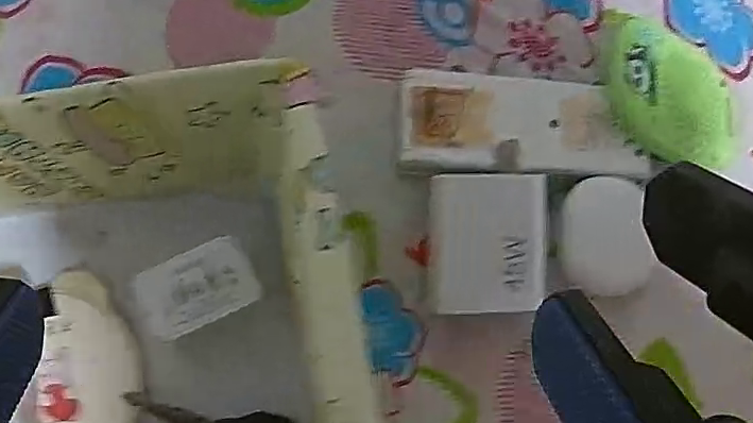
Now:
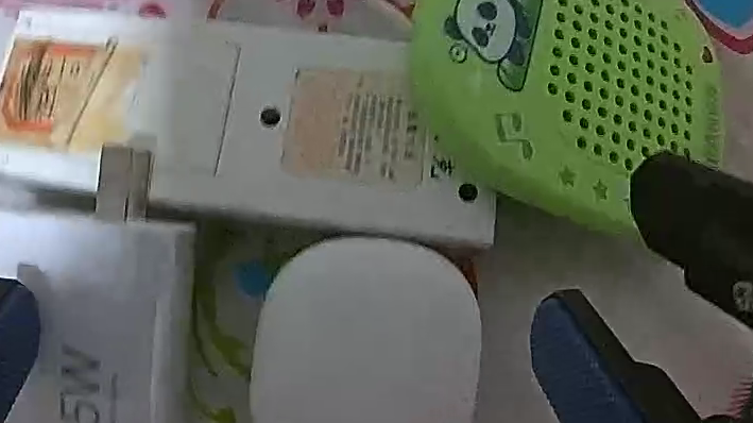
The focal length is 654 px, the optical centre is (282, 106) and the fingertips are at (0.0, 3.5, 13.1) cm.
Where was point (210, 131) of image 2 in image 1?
[529, 132]
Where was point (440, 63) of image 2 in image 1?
[627, 96]
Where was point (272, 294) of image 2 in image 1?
[570, 205]
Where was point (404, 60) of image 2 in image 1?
[603, 94]
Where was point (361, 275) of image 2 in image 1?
[605, 193]
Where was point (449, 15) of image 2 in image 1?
[624, 73]
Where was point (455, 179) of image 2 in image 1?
[633, 147]
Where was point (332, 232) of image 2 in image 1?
[589, 174]
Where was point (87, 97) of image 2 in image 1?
[466, 118]
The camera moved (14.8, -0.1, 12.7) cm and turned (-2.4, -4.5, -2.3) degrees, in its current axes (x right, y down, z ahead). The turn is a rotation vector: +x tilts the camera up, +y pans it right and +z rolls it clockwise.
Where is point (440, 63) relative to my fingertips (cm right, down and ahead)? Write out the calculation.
In image 1: (627, 96)
Lens distortion: too large to triangulate
Depth ~ 13.1 cm
Right of the camera = (x - centre x) * depth / focal length = (440 - 282) * 13.1 / 654 = 3.2 cm
Down from the camera = (y - centre y) * depth / focal length = (63 - 106) * 13.1 / 654 = -0.9 cm
Offset = (right, down, depth) - fingertips = (3.2, -0.9, 13.1) - (0.0, 3.5, 13.1) = (3.2, -4.4, 0.0) cm
Between the fingers? no
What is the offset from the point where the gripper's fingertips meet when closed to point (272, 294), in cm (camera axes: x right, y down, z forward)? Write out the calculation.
In image 1: (570, 205)
Lens distortion: too large to triangulate
Depth ~ 13.1 cm
Right of the camera = (x - centre x) * depth / focal length = (272 - 282) * 13.1 / 654 = -0.2 cm
Down from the camera = (y - centre y) * depth / focal length = (294 - 106) * 13.1 / 654 = 3.8 cm
Offset = (right, down, depth) - fingertips = (-0.2, 3.8, 13.1) - (0.0, 3.5, 13.1) = (-0.2, 0.3, 0.0) cm
Between the fingers? yes
